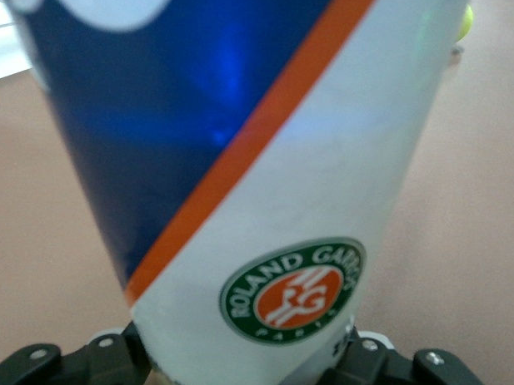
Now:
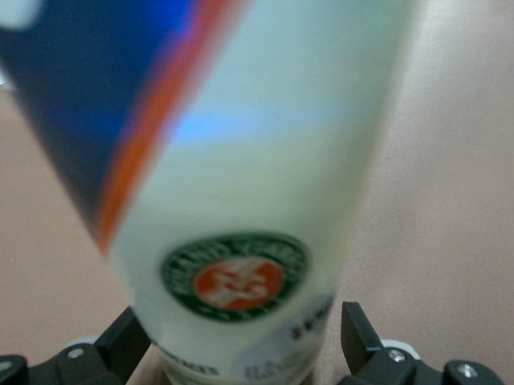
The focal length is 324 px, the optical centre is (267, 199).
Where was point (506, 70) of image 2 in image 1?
[507, 86]
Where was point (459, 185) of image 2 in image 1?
[448, 210]
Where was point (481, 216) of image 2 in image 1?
[468, 246]
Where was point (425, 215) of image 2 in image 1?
[409, 242]
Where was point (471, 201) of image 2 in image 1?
[459, 228]
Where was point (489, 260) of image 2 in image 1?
[472, 295]
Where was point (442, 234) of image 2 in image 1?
[425, 264]
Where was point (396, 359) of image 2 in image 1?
on the gripper
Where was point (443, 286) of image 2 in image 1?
[421, 322]
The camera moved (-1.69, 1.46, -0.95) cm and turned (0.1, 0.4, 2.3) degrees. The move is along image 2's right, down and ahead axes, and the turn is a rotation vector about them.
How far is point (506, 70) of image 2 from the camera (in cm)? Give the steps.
Match in image 1: (507, 86)
Lens distortion: small
Corrected for the turn = (507, 86) rotated by (-0.1, -0.4, -2.3) degrees = (499, 78)
Disparity in y = 78 − 70 = 8 px, too small to triangulate
Estimated depth ≈ 43.1 cm
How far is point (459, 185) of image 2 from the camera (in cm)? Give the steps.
Match in image 1: (448, 210)
Lens distortion: small
Corrected for the turn = (448, 210) rotated by (-0.1, -0.4, -2.3) degrees = (445, 203)
Disparity in y = 203 − 185 = 18 px
Pixels from centre = 203 − 199 = 4 px
Depth = (focal length × move down − pixels from centre × move ahead) / disparity = (324 × 1.46 − 4 × (-0.95)) / 18 = (473.04 − (-3.8)) / 18 = 476.84 / 18 = 26.5 cm
